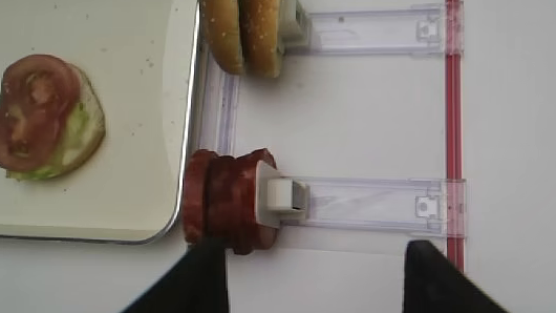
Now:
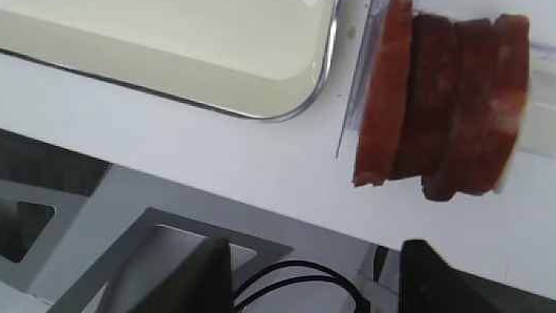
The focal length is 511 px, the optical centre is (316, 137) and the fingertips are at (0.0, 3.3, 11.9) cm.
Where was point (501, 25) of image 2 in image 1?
[252, 154]
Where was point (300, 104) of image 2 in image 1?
[166, 225]
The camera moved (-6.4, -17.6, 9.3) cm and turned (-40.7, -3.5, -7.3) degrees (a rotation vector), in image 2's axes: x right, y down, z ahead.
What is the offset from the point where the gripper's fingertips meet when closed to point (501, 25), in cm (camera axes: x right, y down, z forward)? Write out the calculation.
Match in image 1: (252, 154)
Lens distortion: small
Without the rotation = (252, 154) rotated by (40.7, 3.5, 7.3) degrees = (298, -281)
Shift in y = -281 - 25 = -306 px
Pixels from centre = -281 - 137 = -418 px
Depth = (focal length * move down - pixels from centre * move ahead) / shift = (511 * (-17.6) - (-418) * 9.3) / (-306) = (-8993.6 - (-3887.4)) / (-306) = -5106.2 / (-306) = 16.7 cm
Right of the camera = (x - centre x) * depth / focal length = (501 - 316) * 16.7 / 511 = 6.0 cm
Down from the camera = (y - centre y) * depth / focal length = (25 - 137) * 16.7 / 511 = -3.7 cm
Offset = (right, down, depth) - fingertips = (6.0, -3.7, 16.7) - (0.0, 3.3, 11.9) = (6.0, -7.0, 4.8) cm
Would closing now pinch that exact spot? no
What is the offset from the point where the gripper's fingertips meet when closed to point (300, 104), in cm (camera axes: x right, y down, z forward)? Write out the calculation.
Match in image 1: (166, 225)
Lens distortion: small
Without the rotation = (166, 225) rotated by (40.7, 3.5, 7.3) degrees = (194, -189)
Shift in y = -189 - 104 = -293 px
Pixels from centre = -189 - 137 = -326 px
Depth = (focal length * move down - pixels from centre * move ahead) / shift = (511 * (-17.6) - (-326) * 9.3) / (-293) = (-8993.6 - (-3031.8)) / (-293) = -5961.8 / (-293) = 20.3 cm
Right of the camera = (x - centre x) * depth / focal length = (300 - 316) * 20.3 / 511 = -0.6 cm
Down from the camera = (y - centre y) * depth / focal length = (104 - 137) * 20.3 / 511 = -1.3 cm
Offset = (right, down, depth) - fingertips = (-0.6, -1.3, 20.3) - (0.0, 3.3, 11.9) = (-0.6, -4.6, 8.4) cm
Would closing now pinch that exact spot? no
